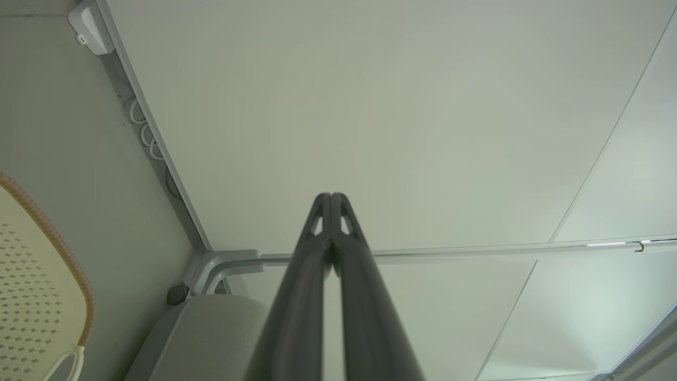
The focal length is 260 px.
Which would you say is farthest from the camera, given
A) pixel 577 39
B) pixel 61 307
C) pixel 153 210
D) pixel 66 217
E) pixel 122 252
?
pixel 153 210

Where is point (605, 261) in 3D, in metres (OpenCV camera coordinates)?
(0.973, 0.290, 0.889)

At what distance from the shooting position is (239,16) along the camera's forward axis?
0.51 meters

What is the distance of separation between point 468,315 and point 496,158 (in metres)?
0.77

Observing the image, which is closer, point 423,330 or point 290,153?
point 290,153

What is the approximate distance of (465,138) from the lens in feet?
2.16

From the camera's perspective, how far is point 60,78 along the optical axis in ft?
1.54

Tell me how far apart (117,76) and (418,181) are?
2.657ft

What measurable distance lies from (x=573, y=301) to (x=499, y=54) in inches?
43.58

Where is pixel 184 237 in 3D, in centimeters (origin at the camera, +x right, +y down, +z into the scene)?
(-50.6, 19.0, 86.2)

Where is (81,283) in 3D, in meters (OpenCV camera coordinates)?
(-0.363, 0.147, 0.353)

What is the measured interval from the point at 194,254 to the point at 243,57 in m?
0.70

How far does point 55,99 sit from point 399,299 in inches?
44.67

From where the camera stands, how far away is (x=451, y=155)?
68.4cm

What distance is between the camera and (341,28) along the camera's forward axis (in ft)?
1.72

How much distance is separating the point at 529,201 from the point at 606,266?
1.657ft

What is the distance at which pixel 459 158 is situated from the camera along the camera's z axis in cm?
68.9

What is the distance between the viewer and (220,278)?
927 mm

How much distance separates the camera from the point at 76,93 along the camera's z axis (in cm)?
50.6

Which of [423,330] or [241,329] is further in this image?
[423,330]

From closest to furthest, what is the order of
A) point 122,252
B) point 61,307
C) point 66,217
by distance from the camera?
point 61,307, point 66,217, point 122,252

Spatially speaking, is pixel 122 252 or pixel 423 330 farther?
pixel 423 330

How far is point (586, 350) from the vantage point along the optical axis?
1.28 m
